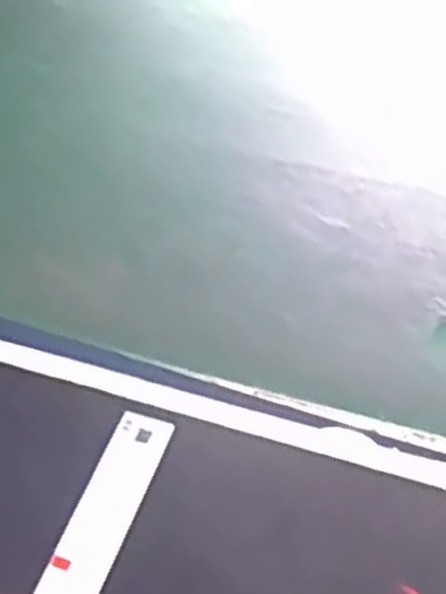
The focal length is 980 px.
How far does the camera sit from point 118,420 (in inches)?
16.67

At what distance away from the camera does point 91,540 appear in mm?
396

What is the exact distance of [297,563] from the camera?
0.374 meters

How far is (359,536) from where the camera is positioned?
376 millimetres

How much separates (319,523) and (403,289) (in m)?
0.131

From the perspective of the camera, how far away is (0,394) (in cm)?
45.4

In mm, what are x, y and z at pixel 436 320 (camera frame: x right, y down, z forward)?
(99, 11, 450)

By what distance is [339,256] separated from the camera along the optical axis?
0.470 metres

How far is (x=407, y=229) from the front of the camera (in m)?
0.481

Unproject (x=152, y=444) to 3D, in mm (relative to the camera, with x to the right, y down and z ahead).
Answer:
(-30, 63, 418)

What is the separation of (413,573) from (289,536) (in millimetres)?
49

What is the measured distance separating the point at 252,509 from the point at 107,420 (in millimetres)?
79

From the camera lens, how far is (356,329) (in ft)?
1.479

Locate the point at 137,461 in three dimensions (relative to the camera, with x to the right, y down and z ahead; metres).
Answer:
(-0.036, 0.070, 0.414)

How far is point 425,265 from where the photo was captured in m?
0.469

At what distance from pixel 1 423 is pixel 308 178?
0.643ft
